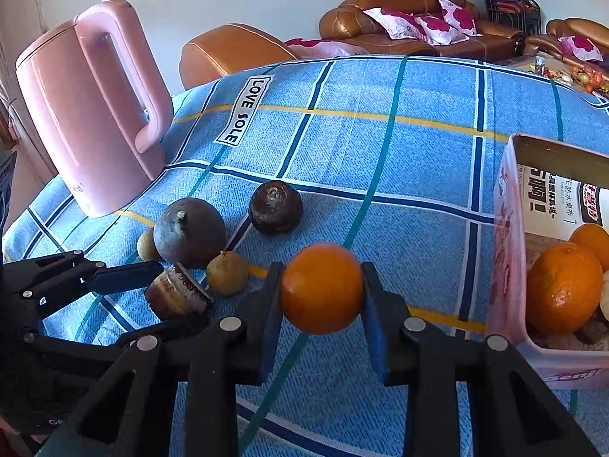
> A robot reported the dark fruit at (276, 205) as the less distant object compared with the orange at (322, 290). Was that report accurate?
no
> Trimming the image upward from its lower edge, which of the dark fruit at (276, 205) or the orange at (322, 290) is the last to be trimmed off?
the dark fruit
